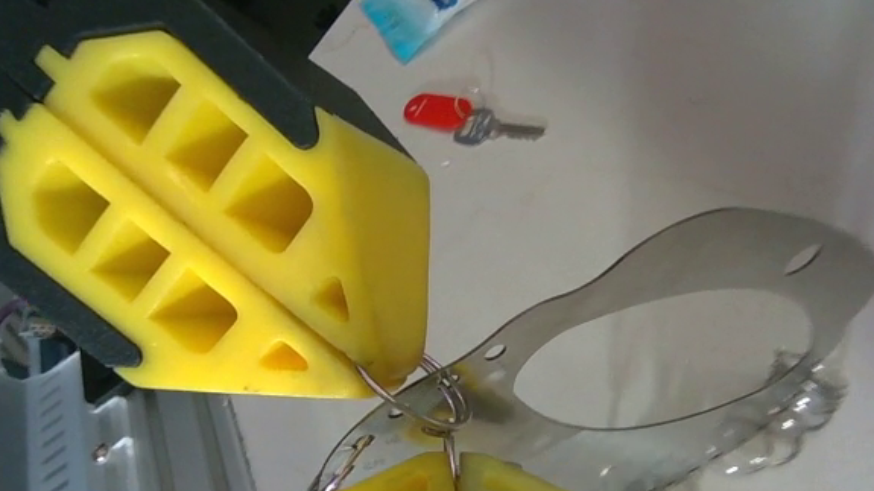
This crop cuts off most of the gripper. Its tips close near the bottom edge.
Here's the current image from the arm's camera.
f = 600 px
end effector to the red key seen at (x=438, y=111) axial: 28.8 centimeters
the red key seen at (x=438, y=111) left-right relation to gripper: left
